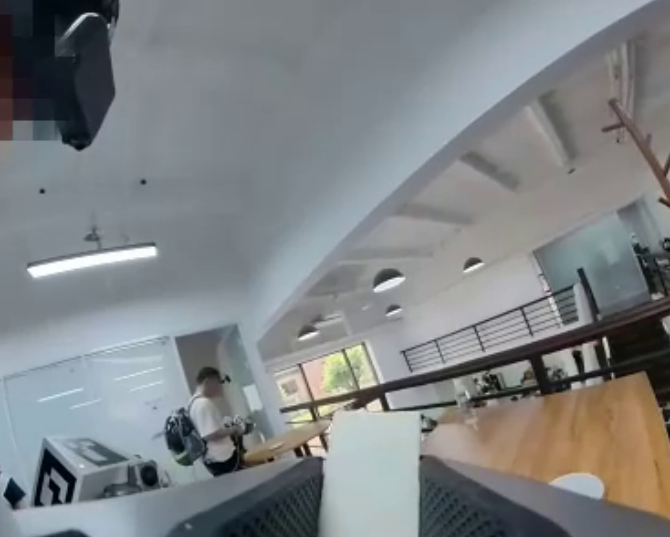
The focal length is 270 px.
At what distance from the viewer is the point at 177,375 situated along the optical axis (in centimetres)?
286.9

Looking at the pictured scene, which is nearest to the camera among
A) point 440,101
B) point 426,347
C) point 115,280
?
point 440,101

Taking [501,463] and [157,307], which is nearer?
[501,463]

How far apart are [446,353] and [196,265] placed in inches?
229.61

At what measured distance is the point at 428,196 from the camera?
15.150 feet

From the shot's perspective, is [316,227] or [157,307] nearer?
[316,227]

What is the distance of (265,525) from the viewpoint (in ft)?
0.195

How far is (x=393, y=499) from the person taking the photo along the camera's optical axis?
0.266 feet

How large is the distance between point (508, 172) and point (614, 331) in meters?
4.776

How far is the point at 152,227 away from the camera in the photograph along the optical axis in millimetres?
3012

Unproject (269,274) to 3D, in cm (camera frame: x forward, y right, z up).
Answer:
(311.5, -73.8, -6.1)

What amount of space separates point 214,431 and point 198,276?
87.44 inches

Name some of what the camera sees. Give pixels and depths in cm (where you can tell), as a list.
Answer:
- white slab [371,488]: 8.5 cm
- plate [575,488]

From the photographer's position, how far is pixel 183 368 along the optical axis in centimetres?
294.3

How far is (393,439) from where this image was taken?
0.093 m

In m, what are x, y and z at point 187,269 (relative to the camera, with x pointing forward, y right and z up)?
(3.469, -1.922, 0.042)

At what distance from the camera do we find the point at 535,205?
471.9 cm

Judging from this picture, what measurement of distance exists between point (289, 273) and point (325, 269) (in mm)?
473
